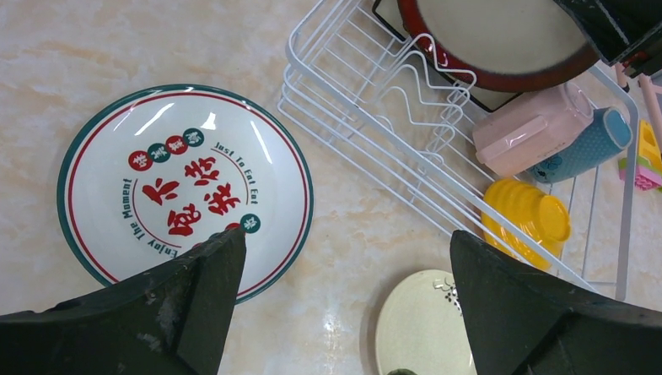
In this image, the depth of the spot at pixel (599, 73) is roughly 46.7 cm.
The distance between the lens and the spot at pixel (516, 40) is 34.7 cm.
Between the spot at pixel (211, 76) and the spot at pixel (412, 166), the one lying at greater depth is the spot at pixel (412, 166).
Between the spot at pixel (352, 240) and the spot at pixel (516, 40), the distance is 25.6 cm.
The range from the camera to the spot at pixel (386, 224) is 40.0 cm.
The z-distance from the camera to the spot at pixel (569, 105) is 36.8 cm.
